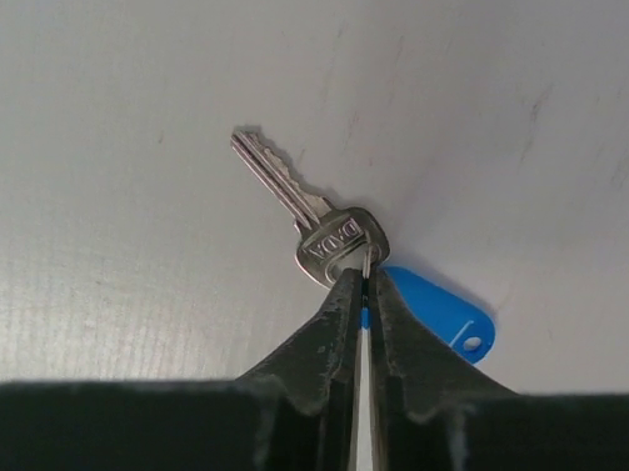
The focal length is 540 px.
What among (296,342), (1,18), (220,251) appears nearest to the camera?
(296,342)

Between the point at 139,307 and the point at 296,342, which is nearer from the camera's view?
the point at 296,342

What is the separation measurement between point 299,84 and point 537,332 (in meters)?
0.107

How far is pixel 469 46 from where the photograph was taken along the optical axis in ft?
0.432

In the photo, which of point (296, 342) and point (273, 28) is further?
point (273, 28)

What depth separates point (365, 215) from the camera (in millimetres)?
147

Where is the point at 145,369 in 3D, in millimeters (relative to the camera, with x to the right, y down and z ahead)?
(-49, 39, 165)

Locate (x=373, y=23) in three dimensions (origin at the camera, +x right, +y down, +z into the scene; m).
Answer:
(0.014, -0.052, 0.129)

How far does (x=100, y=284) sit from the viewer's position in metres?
0.154

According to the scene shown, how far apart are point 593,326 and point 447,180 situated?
7.3 centimetres

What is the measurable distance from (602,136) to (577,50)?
2.6cm

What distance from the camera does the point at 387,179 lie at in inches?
5.70

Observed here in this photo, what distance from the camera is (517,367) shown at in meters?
0.171

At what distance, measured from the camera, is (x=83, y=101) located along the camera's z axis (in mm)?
135

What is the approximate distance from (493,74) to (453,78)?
0.011m

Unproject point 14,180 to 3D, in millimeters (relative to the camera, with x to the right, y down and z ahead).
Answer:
(-75, -14, 142)

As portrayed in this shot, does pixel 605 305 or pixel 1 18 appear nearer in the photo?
pixel 1 18

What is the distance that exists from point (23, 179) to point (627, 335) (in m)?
0.184

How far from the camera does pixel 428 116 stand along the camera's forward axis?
139 mm

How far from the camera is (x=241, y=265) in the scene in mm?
153

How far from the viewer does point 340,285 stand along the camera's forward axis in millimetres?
130

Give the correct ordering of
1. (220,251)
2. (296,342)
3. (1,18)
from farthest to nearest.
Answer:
(220,251) > (1,18) > (296,342)
